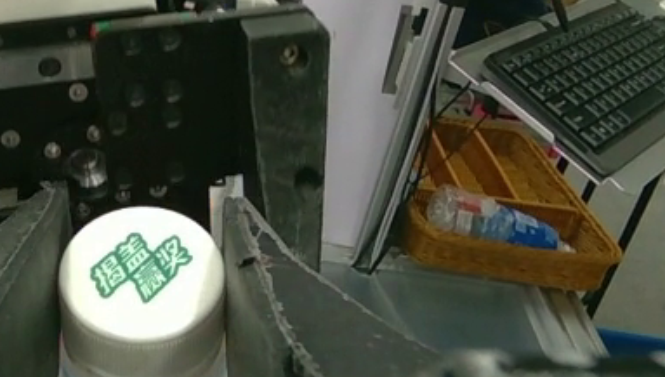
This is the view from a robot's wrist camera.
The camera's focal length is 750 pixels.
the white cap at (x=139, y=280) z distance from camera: 4.6 inches
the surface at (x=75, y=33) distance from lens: 7.7 inches
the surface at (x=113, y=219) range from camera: 4.7 inches
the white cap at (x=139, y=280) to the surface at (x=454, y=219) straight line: 39.8 inches
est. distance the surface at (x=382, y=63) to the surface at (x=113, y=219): 34.7 inches
